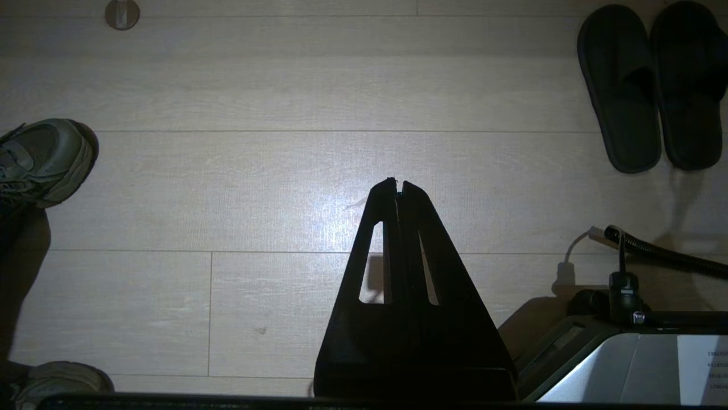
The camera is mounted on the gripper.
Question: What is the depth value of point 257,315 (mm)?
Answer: Roughly 588 mm.

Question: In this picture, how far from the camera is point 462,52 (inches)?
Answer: Roughly 24.4 in.

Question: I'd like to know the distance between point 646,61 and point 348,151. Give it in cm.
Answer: Roughly 47.7 cm.

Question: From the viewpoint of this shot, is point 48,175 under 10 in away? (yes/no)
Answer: No.

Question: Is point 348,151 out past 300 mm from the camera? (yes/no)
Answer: Yes.

